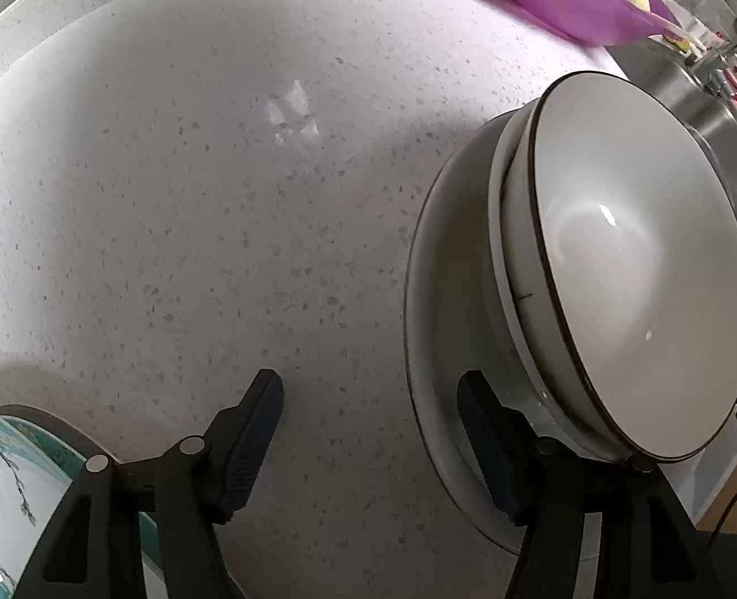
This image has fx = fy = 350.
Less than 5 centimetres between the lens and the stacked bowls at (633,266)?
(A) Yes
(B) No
(B) No
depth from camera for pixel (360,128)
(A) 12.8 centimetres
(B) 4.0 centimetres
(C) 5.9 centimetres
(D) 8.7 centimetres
(A) 12.8 centimetres
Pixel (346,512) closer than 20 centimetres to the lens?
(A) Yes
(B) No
(A) Yes
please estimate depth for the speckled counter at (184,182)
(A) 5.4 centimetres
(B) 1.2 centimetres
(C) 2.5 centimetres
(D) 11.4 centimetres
(D) 11.4 centimetres
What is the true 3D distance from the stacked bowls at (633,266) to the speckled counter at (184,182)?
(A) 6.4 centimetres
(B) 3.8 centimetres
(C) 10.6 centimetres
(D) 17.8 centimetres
(D) 17.8 centimetres
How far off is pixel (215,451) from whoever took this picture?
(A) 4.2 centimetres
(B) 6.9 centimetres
(B) 6.9 centimetres
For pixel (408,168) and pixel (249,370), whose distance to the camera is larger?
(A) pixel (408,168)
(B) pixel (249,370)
(A) pixel (408,168)
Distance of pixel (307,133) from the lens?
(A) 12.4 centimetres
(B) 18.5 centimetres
(A) 12.4 centimetres
